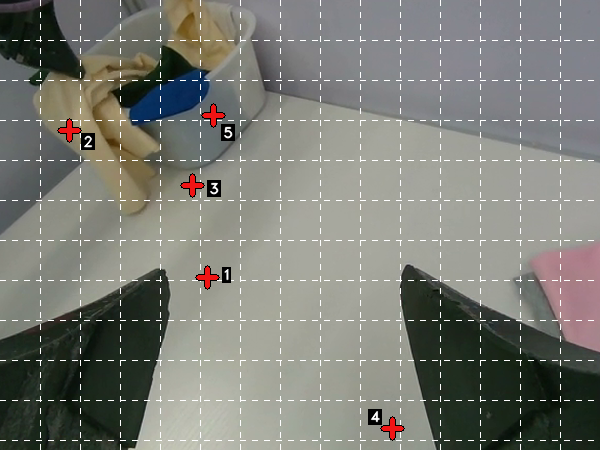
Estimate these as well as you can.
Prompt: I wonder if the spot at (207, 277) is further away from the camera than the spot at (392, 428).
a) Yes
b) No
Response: a)

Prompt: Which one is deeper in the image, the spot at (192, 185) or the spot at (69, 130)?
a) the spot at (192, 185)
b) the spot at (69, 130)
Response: a)

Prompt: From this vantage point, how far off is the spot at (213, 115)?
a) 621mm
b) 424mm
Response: a)

